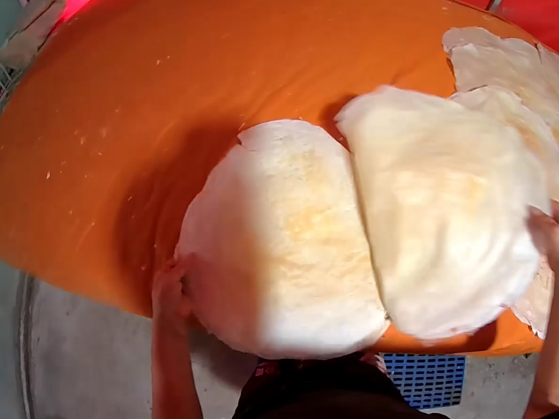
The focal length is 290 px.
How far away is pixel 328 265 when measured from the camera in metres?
0.415

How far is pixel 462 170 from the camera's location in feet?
1.143

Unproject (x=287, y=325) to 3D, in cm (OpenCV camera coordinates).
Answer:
(0.7, 17.1, 40.6)

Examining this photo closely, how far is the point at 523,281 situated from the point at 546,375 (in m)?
0.144

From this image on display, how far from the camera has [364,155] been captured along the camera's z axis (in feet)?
1.367

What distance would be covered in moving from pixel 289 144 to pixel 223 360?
1007mm

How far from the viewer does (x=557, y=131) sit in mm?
530

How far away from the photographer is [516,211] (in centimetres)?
30.4

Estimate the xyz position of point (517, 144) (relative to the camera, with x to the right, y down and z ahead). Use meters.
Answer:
(0.342, -0.107, 0.311)

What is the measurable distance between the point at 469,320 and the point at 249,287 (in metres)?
0.321

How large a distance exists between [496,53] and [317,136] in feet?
2.483

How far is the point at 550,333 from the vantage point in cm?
22.7

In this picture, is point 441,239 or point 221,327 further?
point 221,327

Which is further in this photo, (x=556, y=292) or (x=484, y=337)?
(x=484, y=337)

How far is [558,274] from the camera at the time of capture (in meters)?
0.237

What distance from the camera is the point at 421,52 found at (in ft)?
2.115

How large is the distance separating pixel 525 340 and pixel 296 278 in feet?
1.702

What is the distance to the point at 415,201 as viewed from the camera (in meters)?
0.365

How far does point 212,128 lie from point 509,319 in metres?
0.689

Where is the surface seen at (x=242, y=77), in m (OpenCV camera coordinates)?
(-0.096, -0.297, 0.604)
